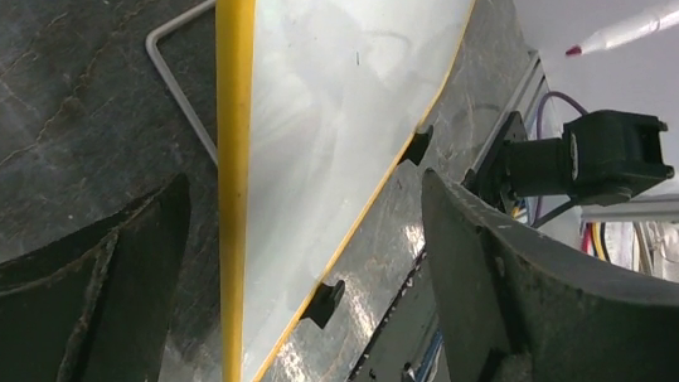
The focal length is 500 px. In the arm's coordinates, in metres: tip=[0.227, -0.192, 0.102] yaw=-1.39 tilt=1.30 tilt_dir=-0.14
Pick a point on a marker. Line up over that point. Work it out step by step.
Marker: pixel (658, 19)
Spot straight below the gripper: (296, 186)
Gap right in the picture ≈ 0.103 m
Gap up in the picture ≈ 0.064 m
Picture right, in the arm's axes = (cos(yaw), sin(yaw)) = (cos(-1.39), sin(-1.39)) = (0.180, -0.984)
Picture up, in the arm's axes = (-sin(yaw), cos(yaw)) = (0.984, 0.180)
Move = gap right × picture right + gap up × picture up = 0.103 × (0.180, -0.984) + 0.064 × (0.984, 0.180) = (0.082, -0.090) m
Target = tip + move = (0.227, -0.192) + (0.082, -0.090) = (0.309, -0.282) m
Length of the move = √(0.082² + (-0.090)²) = 0.122 m
Already lined up (within 0.02 m)? 0.122 ≥ 0.02, so no
